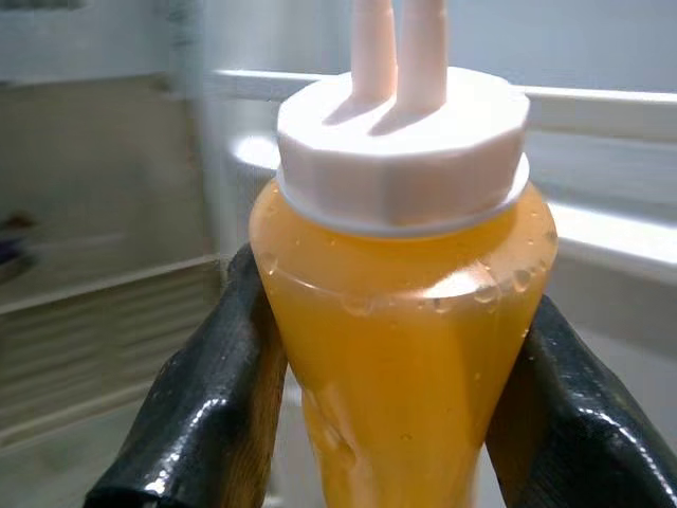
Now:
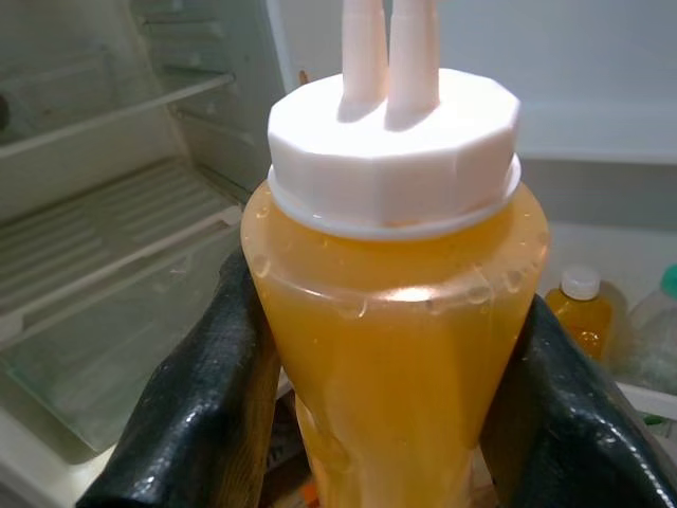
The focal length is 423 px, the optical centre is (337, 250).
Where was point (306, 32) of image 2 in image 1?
hidden
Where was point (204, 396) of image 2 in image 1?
on the gripper
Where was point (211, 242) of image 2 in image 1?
hidden
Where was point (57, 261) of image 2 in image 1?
[55, 374]
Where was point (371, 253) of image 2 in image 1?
moved
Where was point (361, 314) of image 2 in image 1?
moved
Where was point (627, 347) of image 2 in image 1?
out of view
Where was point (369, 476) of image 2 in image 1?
moved
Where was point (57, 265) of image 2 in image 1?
[53, 379]
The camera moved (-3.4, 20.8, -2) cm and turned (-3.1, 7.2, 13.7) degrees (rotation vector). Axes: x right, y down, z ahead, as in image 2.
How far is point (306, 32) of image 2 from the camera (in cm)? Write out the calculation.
Match in image 1: hidden, so can't triangulate
Depth: about 31.3 cm
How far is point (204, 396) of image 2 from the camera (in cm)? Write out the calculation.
Match in image 1: it moves with the camera, so can't triangulate
Depth: about 5.6 cm
